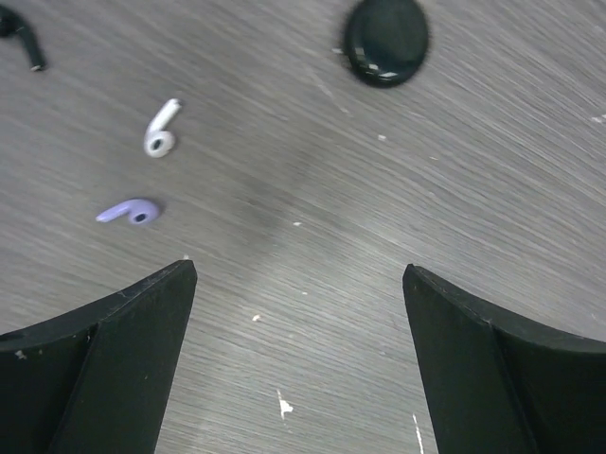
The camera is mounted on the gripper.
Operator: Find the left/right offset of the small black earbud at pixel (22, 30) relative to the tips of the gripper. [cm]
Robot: left 13.4
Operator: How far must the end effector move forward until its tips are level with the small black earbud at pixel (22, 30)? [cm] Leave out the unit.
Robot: 10.5
